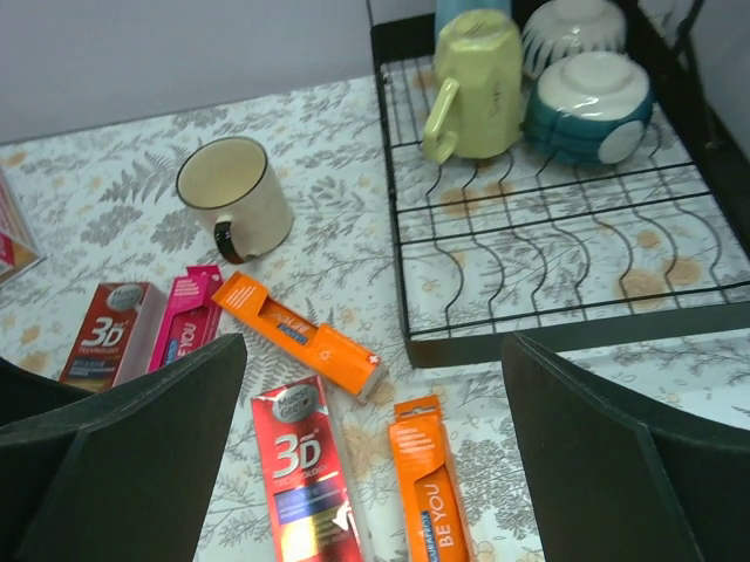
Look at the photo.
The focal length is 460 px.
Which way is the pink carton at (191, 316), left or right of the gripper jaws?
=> In this image, the pink carton at (191, 316) sits on the gripper's left.
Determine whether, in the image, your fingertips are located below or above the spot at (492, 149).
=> In the image, the fingertips are below the spot at (492, 149).
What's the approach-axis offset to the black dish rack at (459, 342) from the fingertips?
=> Measured along the approach axis, the fingertips are short of the black dish rack at (459, 342) by 0.092 meters.
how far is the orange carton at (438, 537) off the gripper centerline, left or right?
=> Laterally, the orange carton at (438, 537) lies away from the gripper tips by 0.043 meters to the right.
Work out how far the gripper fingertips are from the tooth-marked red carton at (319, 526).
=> From the end effector fingertips to the tooth-marked red carton at (319, 526) it is 0.208 meters.
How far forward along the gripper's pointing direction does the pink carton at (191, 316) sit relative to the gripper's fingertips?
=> The along-axis distance from the fingertips to the pink carton at (191, 316) works out to 0.165 meters.
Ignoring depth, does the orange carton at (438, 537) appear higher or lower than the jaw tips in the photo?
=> The orange carton at (438, 537) is lower in the photo.
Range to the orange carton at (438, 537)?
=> The distance between the lens and the orange carton at (438, 537) is 0.298 meters.
